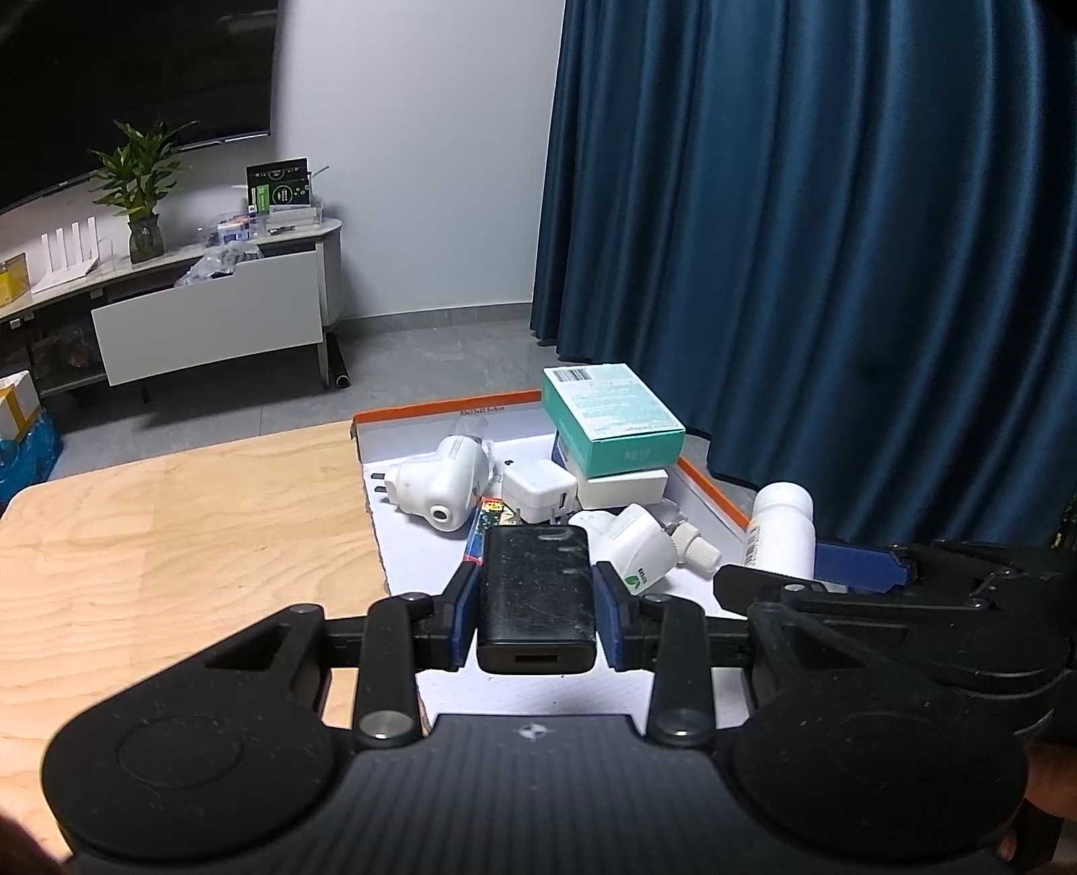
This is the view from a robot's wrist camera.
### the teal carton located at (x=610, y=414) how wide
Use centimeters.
7.6

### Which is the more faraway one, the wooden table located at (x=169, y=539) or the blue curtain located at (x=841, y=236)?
blue curtain

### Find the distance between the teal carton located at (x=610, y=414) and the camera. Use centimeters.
32.9

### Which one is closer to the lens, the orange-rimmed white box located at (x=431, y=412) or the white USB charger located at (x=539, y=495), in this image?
white USB charger

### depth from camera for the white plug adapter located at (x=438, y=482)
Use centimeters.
32.6

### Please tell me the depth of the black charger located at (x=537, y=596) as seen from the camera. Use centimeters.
14.0

